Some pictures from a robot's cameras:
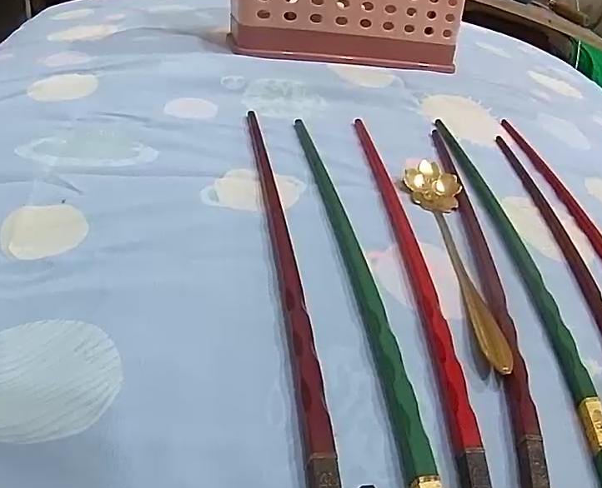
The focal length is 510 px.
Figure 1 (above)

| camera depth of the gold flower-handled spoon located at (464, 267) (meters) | 0.20 |
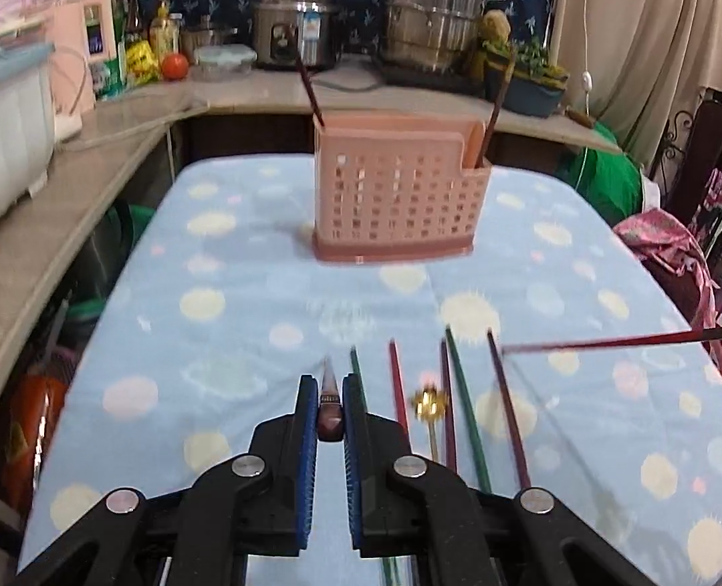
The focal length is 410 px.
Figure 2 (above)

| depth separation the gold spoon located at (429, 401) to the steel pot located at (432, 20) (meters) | 0.53 |
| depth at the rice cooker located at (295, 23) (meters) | 0.88 |
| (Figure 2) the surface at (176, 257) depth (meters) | 0.42 |
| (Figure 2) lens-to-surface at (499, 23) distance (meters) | 0.97 |
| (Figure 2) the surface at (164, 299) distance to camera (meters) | 0.37 |
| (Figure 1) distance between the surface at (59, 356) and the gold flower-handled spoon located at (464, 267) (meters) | 0.15 |
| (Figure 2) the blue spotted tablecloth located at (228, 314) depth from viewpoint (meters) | 0.37 |
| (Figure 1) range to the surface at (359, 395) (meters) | 0.14 |
